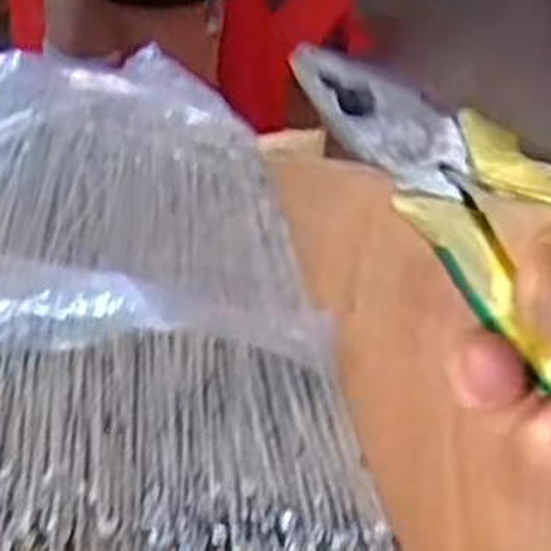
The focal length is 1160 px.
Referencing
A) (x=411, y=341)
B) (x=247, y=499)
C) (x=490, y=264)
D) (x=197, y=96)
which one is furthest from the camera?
(x=197, y=96)

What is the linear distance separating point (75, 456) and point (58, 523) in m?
0.021

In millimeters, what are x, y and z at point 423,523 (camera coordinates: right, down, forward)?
(42, 70, 339)

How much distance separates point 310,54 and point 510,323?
3.35 inches

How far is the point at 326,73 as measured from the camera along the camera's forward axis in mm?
299

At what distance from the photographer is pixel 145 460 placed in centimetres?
33.6

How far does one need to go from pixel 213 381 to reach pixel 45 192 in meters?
0.096

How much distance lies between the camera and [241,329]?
352 millimetres

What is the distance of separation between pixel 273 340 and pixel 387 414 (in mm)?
45

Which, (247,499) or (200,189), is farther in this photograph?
(200,189)

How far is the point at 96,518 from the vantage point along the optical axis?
0.325 meters

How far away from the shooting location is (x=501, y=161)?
278 millimetres

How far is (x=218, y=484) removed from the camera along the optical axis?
32.8cm

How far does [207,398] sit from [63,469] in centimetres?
4.8

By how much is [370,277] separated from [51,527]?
5.62 inches

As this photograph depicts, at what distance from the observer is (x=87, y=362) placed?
35.5cm

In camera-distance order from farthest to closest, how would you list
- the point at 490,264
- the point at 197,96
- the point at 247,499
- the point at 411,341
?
the point at 197,96 > the point at 411,341 > the point at 247,499 > the point at 490,264

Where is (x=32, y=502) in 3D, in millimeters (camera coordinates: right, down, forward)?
(-67, 62, 321)

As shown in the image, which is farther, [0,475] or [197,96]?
[197,96]

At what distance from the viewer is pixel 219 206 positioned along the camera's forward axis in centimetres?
41.0

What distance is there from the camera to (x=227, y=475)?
33.0 cm

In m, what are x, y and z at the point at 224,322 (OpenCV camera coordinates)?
(-0.016, 0.014, 0.351)

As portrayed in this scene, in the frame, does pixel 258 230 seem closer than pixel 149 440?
No
